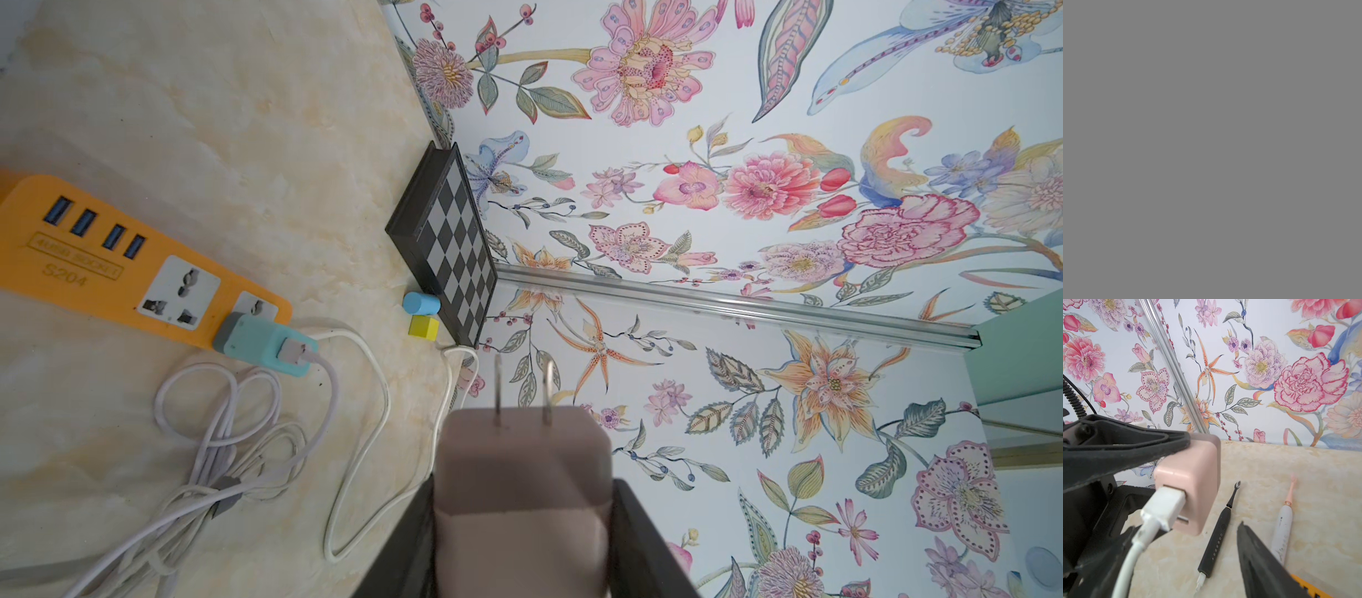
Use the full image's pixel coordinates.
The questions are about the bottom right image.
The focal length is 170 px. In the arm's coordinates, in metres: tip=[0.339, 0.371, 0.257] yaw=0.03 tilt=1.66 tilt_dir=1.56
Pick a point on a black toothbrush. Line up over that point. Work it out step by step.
Black toothbrush: pixel (1215, 542)
Going straight down, the gripper lands at: (1188, 537)
Offset right in the image ~ -0.040 m, ignoring height (the point only appears right of the landing spot because of the viewpoint)
Offset up in the image ~ 0.169 m, ignoring height (the point only appears below the landing spot because of the viewpoint)
Image right, in the arm's axes = (cos(yaw), sin(yaw)) = (cos(0.03), sin(0.03)) = (1.000, 0.030)
Image up, in the arm's axes = (-sin(yaw), cos(yaw)) = (-0.030, 1.000)
Move = offset right * image right + offset up * image up = -0.040 * (1.000, 0.030) + 0.169 * (-0.030, 1.000) = (-0.045, 0.168) m
Goal = tip + move = (0.339, 0.371) + (-0.045, 0.168) = (0.294, 0.539) m
Distance to move = sqrt((-0.045)**2 + 0.168**2) = 0.174 m
Already lined up (within 0.02 m)? 0.174 >= 0.02, so no
